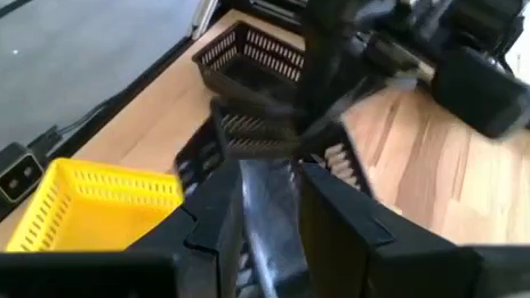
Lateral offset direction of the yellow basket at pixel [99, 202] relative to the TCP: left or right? Left, judging by the image.
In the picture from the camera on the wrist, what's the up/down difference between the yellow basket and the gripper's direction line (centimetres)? Offset is 17.6 centimeters down.
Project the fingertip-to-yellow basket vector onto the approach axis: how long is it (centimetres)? Approx. 24.0 centimeters.
